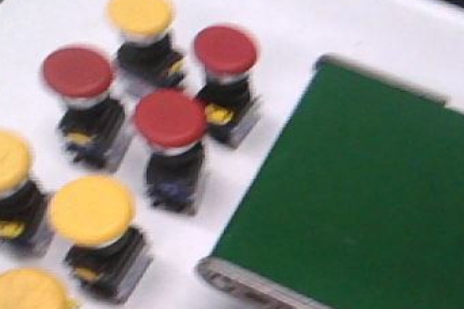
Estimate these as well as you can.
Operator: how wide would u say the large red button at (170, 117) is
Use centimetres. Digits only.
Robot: 3.5
